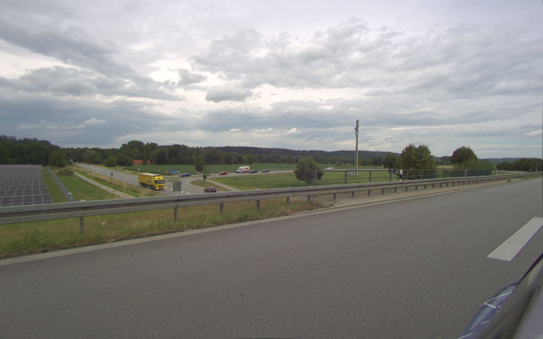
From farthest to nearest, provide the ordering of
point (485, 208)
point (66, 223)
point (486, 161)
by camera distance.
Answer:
point (486, 161) > point (485, 208) > point (66, 223)

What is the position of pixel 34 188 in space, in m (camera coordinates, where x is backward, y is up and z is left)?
(-57.72, -4.41, 47.99)

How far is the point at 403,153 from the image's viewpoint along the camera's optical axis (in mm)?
65716

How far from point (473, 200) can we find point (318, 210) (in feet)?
26.6

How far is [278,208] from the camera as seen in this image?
29.0 feet

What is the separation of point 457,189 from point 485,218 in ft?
38.6

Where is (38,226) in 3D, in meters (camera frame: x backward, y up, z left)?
(-7.41, -1.52, 6.05)

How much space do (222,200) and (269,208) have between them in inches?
74.0

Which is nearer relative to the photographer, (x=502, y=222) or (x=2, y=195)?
(x=502, y=222)

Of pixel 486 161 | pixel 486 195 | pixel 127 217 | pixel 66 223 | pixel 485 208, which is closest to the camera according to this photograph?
pixel 66 223

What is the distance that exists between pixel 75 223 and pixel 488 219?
1181 cm

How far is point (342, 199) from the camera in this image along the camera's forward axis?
1173cm

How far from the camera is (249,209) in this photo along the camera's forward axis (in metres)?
8.87

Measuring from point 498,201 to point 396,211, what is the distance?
6273 mm

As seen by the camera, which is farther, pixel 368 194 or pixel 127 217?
pixel 368 194

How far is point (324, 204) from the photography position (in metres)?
9.96

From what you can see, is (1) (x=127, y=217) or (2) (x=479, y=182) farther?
(2) (x=479, y=182)

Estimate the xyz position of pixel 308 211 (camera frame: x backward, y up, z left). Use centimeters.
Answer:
(-921, -141, -134)

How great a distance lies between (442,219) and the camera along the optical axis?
800cm

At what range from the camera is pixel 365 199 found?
1209 cm

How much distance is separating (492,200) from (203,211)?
12.8 metres

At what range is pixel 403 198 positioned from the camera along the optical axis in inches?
522

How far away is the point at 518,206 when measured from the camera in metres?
11.0
